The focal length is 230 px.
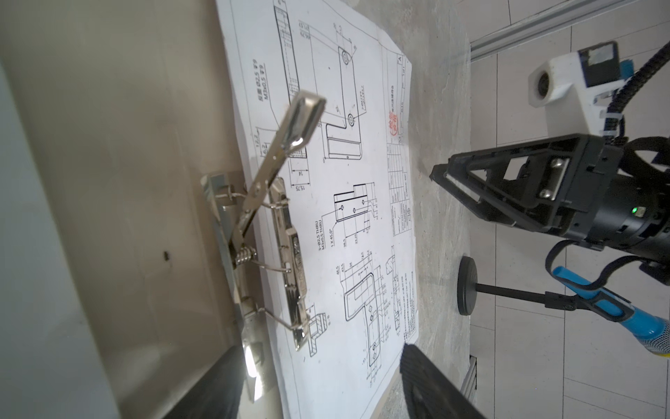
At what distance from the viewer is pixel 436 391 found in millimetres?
68

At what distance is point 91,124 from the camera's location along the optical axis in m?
0.07

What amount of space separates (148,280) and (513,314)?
0.76 meters

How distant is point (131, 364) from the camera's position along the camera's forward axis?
0.08 metres

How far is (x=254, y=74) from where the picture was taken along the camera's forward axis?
0.11 m

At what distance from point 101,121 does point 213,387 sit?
0.08m

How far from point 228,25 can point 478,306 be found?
75.1 centimetres

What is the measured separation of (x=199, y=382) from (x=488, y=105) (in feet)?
2.51

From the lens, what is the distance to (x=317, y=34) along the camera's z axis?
0.14 metres

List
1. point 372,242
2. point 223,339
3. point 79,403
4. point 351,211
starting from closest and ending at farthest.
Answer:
point 79,403, point 223,339, point 351,211, point 372,242

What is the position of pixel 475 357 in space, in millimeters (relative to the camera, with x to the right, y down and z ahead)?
(415, 345, 638)

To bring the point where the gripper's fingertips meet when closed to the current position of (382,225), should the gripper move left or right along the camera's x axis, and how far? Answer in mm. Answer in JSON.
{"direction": "right", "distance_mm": 54}

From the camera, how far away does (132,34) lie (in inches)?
3.10

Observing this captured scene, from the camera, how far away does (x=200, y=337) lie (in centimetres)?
9.7

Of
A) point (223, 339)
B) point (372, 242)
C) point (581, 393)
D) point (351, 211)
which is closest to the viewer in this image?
point (223, 339)

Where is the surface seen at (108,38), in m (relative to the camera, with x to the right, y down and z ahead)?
(-0.069, -0.055, 0.074)

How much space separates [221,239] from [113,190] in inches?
1.53

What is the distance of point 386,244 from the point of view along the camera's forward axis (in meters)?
0.22

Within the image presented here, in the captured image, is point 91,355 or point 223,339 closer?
point 91,355

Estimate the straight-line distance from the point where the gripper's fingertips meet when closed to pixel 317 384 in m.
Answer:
0.07

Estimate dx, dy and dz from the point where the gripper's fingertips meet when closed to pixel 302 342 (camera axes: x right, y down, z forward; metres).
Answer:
(-0.012, 0.012, 0.037)

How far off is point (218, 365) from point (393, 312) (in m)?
0.19

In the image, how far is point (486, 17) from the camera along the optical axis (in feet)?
1.62

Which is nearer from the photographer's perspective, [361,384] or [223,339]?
[223,339]

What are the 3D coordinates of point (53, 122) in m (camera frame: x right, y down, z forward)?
(-0.077, -0.027, 0.066)

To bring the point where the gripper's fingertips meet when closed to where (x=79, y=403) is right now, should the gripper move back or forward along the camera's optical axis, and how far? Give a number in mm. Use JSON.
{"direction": "back", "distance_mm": 23}

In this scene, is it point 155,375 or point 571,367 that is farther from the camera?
point 571,367
